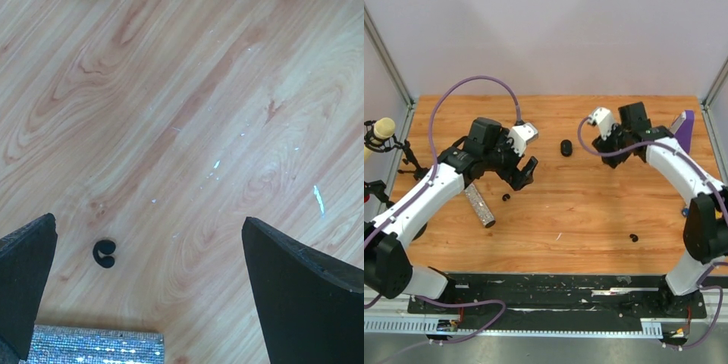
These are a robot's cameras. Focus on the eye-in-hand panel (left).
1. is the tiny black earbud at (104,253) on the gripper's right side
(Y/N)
N
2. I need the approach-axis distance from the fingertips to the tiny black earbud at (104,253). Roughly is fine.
Depth-wise, along the approach, the tiny black earbud at (104,253) lies in front of the fingers by 6 centimeters.
